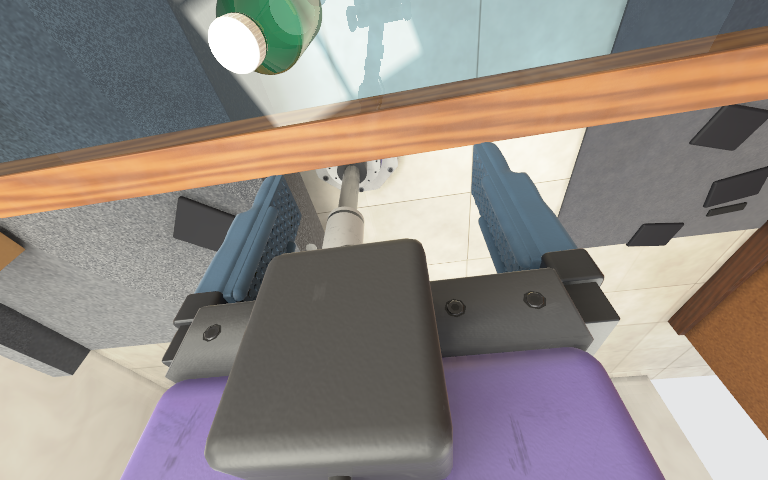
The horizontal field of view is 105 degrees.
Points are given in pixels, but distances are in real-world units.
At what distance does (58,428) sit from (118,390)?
458 millimetres

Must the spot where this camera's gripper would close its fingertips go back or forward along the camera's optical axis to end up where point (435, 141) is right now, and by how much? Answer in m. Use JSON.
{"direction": "forward", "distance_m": 0.267}

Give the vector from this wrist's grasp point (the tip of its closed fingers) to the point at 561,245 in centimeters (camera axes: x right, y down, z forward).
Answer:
(5.5, 3.2, -6.7)

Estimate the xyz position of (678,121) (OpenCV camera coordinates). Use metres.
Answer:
(1.172, -0.472, 1.174)

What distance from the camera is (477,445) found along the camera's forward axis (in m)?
0.05

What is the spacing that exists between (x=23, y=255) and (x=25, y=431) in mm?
1994

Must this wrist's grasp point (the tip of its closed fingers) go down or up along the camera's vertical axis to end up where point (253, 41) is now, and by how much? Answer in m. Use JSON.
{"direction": "up", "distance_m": 0.097}

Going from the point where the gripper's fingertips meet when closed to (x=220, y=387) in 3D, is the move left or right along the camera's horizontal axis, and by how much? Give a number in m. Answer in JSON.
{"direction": "left", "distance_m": 0.033}

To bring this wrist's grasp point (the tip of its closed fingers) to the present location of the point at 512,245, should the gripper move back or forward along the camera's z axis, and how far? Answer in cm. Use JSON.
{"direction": "back", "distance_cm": 6.1}

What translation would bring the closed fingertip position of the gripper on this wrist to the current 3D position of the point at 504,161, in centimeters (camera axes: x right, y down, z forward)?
(5.4, -0.3, -2.9)

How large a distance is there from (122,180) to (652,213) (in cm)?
206.6

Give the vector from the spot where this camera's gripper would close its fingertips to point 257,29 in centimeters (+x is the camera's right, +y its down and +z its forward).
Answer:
(-8.1, -10.9, 3.9)

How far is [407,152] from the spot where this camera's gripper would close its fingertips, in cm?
29.8

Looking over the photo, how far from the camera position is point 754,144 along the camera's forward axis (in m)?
1.25

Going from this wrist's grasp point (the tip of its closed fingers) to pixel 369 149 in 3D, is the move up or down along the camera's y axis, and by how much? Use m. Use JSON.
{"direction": "up", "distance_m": 0.102}

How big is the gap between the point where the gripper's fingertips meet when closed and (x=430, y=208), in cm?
135.2

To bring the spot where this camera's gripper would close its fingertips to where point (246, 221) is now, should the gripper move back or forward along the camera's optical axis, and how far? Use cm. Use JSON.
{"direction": "back", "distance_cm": 3.2}

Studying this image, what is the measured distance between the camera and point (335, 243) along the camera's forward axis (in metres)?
0.78

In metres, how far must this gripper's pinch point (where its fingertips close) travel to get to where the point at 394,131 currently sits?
0.28

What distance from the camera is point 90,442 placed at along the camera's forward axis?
239.8 cm
